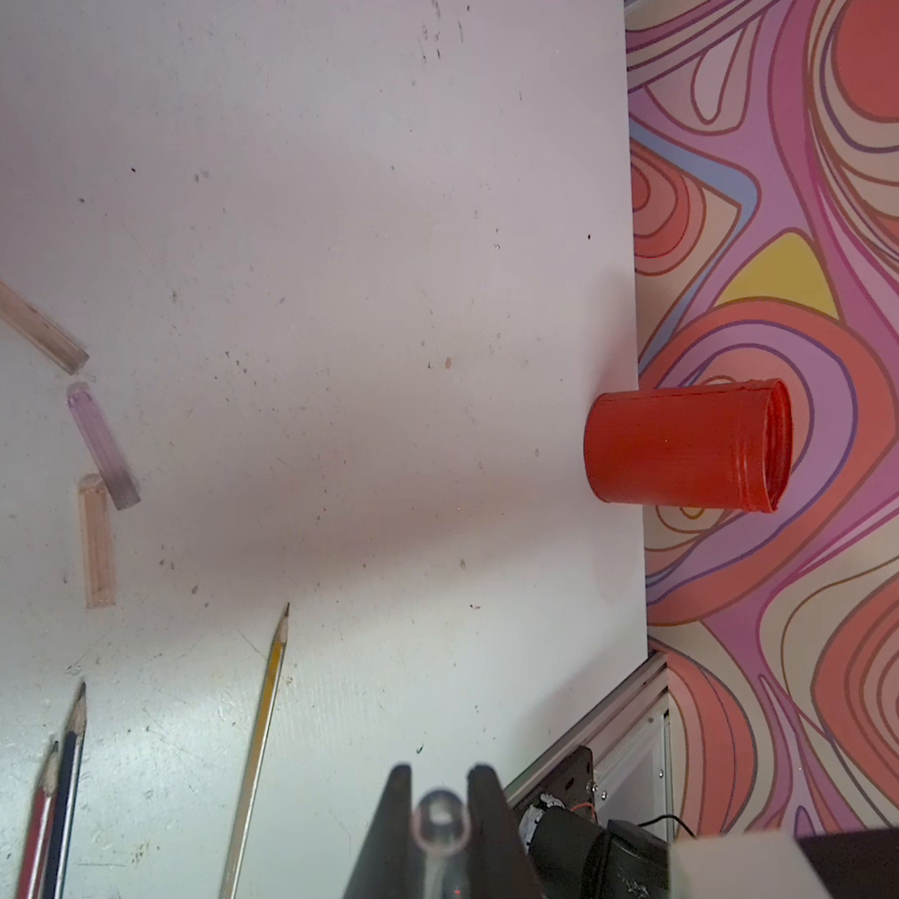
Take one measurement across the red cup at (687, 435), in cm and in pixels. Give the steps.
Physical size ~ 9.6 cm
Opposite edges: (687, 388), (687, 505)
Size in pixels = 505 - 388 = 117 px
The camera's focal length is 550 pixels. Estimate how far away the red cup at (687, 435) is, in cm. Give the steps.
Distance from the camera = focal length * physical size / size in pixels = 550 * 9.6 / 117 = 45.1 cm
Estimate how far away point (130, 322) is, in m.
0.241
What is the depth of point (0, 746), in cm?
21.1
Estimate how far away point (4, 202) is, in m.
0.208
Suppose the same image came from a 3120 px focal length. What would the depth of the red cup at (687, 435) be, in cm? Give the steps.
Distance from the camera = focal length * physical size / size in pixels = 3120 * 9.6 / 117 = 256.0 cm
